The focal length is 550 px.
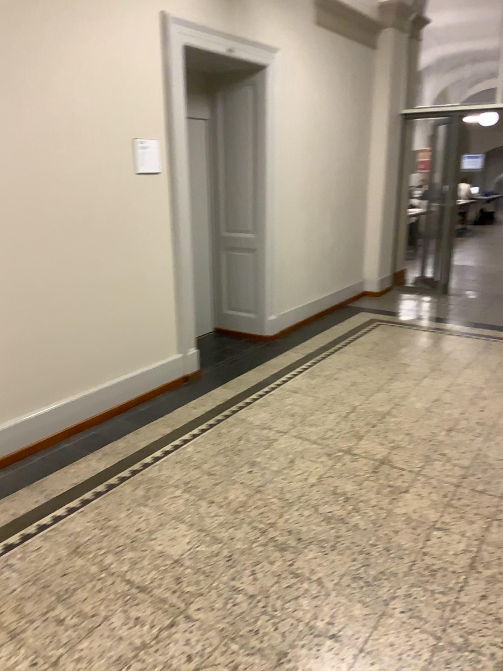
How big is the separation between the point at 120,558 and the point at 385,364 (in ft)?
9.11

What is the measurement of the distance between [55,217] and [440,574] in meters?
2.57

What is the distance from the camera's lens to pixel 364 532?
242 centimetres

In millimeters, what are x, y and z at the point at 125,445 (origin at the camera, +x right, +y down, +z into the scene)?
(-719, 677, 3197)

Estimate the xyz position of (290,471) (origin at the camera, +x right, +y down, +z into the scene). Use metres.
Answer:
(0.21, 0.75, 2.92)

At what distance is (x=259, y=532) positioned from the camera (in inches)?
95.7

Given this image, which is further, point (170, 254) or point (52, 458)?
point (170, 254)

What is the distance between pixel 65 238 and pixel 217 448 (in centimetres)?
148

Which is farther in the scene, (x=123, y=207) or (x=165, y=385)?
(x=165, y=385)

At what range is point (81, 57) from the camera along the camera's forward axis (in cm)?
306

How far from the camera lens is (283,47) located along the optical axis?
15.1 feet

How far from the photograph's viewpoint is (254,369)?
4395mm

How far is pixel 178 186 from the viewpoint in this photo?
3.91 metres

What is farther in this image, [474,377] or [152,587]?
[474,377]

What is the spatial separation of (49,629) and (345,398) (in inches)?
95.1

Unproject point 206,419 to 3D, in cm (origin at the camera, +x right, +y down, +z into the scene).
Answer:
(-28, 58, 355)

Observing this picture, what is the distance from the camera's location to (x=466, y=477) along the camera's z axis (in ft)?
9.35

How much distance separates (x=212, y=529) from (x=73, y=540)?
595mm

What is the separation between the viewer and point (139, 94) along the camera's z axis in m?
3.45

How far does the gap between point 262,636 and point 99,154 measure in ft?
8.71

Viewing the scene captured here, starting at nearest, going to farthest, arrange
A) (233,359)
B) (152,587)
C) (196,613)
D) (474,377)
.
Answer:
(196,613) → (152,587) → (474,377) → (233,359)

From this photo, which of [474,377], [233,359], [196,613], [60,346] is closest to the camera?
[196,613]

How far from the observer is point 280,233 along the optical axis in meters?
4.96
